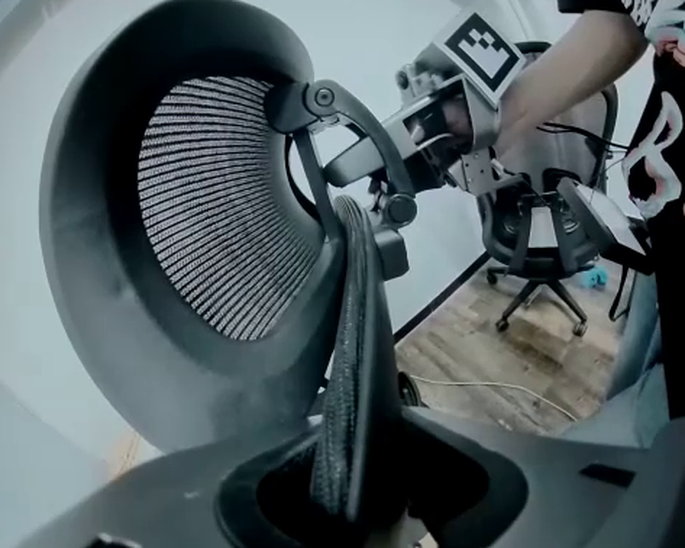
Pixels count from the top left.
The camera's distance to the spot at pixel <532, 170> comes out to 513 mm.
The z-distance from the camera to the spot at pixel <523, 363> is 709 mm.
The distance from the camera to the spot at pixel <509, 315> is 863 mm.
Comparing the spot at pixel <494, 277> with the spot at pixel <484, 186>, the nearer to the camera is the spot at pixel <484, 186>.
